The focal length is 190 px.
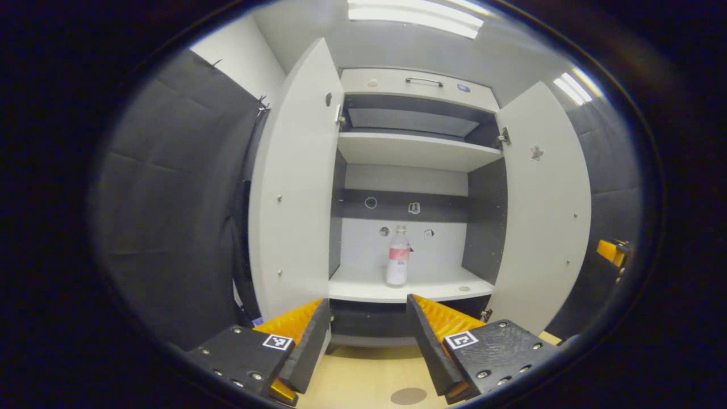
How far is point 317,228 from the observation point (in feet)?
1.175

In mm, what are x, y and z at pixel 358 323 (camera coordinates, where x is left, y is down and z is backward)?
(19, 455, -514)

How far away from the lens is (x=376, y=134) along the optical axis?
430 mm

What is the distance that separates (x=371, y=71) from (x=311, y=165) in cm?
45.6

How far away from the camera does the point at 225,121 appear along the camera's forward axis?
2.287 feet

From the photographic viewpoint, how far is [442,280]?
528 mm

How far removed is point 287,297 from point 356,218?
490mm

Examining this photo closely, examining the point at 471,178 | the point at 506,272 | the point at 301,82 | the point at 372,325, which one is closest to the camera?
the point at 301,82

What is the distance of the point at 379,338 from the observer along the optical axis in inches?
16.79

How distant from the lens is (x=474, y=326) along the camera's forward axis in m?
0.073

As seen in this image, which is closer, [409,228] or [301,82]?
[301,82]

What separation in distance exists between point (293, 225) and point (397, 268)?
1.131 ft

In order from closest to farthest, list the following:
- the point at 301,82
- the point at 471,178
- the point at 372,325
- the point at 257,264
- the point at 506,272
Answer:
the point at 257,264
the point at 301,82
the point at 506,272
the point at 372,325
the point at 471,178

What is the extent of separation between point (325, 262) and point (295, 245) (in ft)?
0.609

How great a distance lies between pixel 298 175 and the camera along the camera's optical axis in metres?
0.262

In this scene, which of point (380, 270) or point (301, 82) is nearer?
point (301, 82)

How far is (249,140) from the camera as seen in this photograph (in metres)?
0.947

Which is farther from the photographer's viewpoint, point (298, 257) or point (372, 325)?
point (372, 325)

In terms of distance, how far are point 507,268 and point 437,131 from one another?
0.614 m

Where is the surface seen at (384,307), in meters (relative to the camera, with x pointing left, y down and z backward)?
(-0.085, 0.451, -0.629)

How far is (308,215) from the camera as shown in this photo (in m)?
0.308

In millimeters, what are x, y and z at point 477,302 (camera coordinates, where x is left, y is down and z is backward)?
(-383, 358, -441)

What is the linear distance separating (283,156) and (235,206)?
2.958 feet
